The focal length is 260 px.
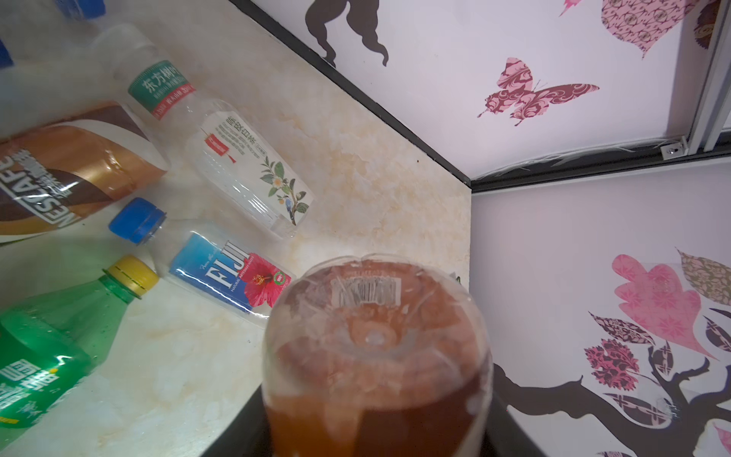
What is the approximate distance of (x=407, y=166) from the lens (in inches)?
20.46

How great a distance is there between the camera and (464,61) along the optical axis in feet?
1.349

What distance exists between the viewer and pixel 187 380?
242 mm

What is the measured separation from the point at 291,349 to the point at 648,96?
0.649 m

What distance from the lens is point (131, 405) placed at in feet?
0.703

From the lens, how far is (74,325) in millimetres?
167

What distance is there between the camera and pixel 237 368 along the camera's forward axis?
273 mm

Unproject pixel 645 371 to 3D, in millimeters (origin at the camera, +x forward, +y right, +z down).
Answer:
(481, 520, 273)

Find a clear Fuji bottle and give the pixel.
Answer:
(234, 277)

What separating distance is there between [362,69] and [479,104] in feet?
0.784

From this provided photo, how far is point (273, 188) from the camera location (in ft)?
0.827

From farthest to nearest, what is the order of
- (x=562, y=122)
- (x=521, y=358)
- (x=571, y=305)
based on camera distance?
(x=521, y=358)
(x=571, y=305)
(x=562, y=122)

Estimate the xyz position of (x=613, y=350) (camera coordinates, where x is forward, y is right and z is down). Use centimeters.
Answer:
(51.7, 49.5, 25.3)

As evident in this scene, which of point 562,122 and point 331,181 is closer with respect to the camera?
point 331,181

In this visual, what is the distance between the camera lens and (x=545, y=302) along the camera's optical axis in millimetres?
612

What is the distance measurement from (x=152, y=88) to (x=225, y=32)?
133 millimetres

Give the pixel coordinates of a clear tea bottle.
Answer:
(245,166)

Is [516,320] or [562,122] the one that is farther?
[516,320]

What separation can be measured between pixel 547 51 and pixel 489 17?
0.112 m
